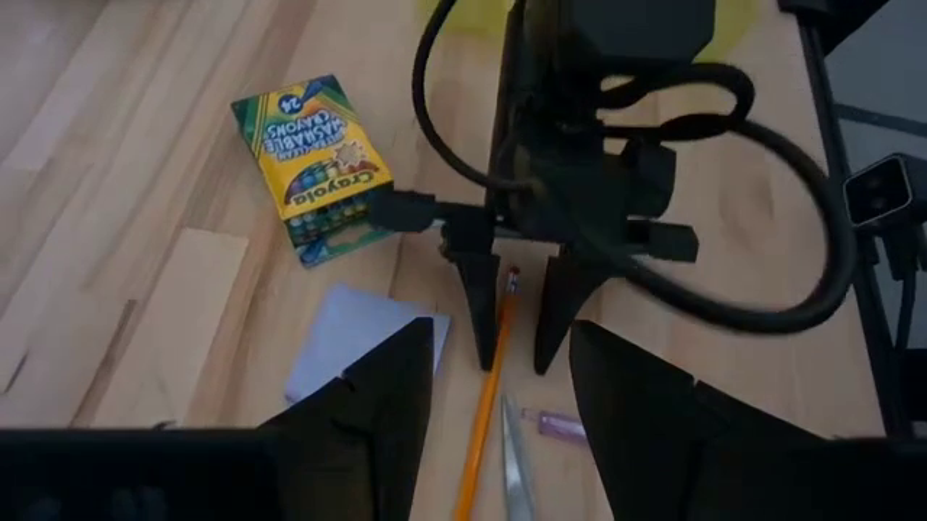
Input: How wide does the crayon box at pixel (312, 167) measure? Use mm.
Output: About 71 mm
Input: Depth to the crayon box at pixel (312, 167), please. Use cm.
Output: About 29.7 cm
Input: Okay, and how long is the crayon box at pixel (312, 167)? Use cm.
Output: About 12.1 cm
